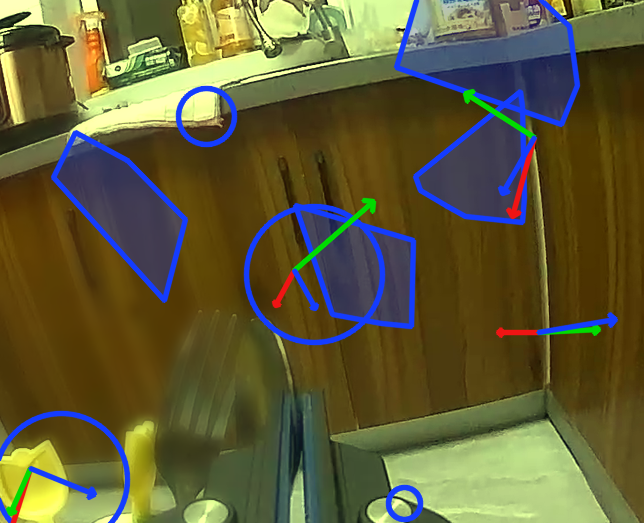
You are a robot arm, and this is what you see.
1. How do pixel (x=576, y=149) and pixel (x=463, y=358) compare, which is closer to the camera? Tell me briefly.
The nearer one is pixel (x=576, y=149).
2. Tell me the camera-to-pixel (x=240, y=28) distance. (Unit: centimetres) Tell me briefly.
139.3 cm, roughly.
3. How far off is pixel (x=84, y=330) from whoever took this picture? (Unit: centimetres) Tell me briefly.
98.9 cm or so.
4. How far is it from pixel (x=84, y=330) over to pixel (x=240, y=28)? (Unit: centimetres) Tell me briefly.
It comes to 91.4 cm.
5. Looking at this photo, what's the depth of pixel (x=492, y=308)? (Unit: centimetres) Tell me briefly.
About 99.4 cm from the camera.
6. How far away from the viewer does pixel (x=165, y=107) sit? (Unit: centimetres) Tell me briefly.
I'd say 84.5 cm.
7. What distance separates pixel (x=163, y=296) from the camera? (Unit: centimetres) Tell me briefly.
Depth: 97.2 cm.
